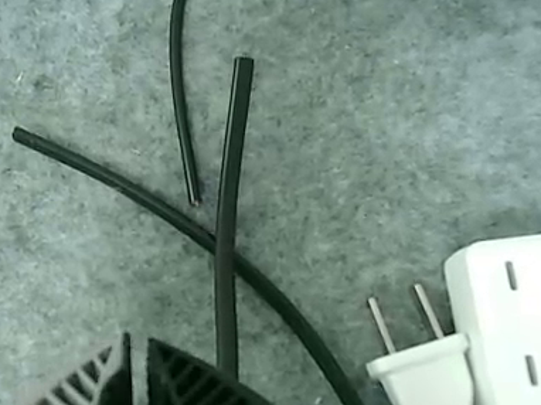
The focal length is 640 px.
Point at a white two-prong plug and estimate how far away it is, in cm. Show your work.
Position in the image: (426, 381)
Endpoints: (393, 404), (473, 391)
Apparent size = √((473 - 393)² + (404 - 391)²) = 81 px
Real size ≈ 1.8 cm
Distance = focal length · real size / apparent size = 640 · 1.8 / 81 = 14.2 cm
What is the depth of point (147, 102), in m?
0.17
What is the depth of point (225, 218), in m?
0.16
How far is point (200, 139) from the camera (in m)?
0.17
